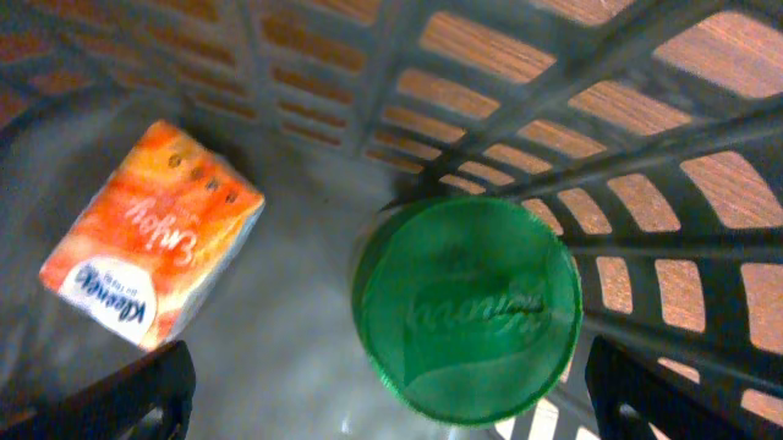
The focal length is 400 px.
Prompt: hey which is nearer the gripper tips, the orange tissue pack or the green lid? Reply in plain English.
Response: the green lid

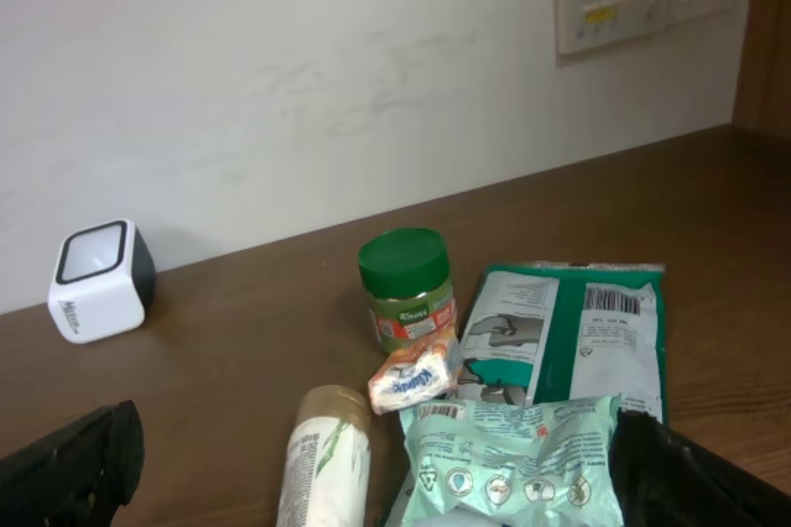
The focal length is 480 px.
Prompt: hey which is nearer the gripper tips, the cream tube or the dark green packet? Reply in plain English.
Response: the cream tube

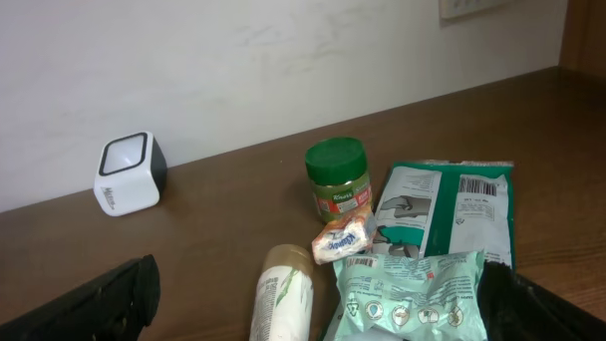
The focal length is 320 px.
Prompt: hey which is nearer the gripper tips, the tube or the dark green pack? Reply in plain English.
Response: the tube

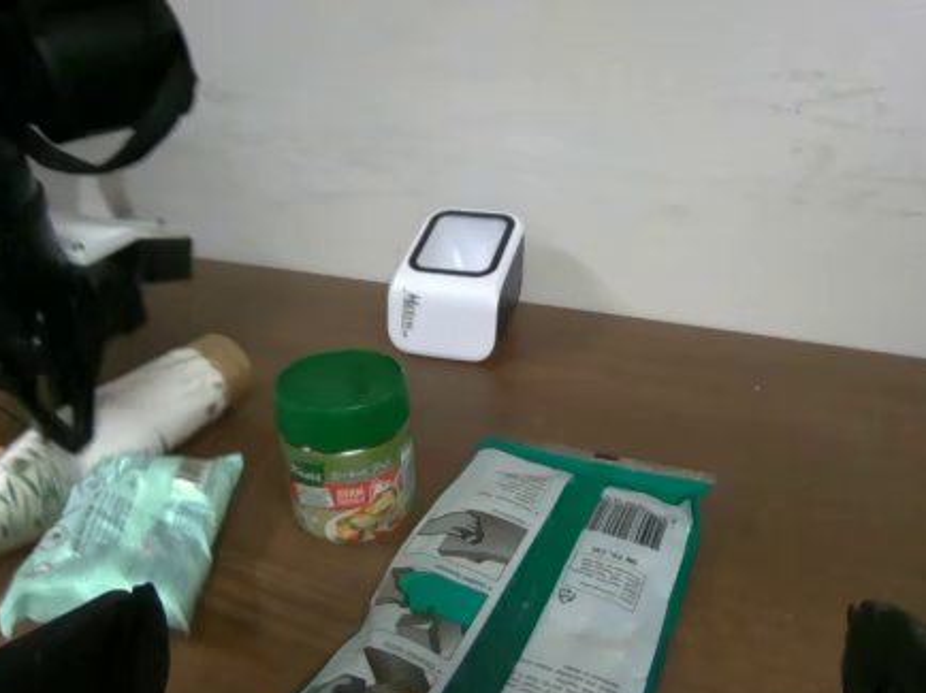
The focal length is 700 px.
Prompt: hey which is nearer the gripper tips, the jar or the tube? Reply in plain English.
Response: the jar

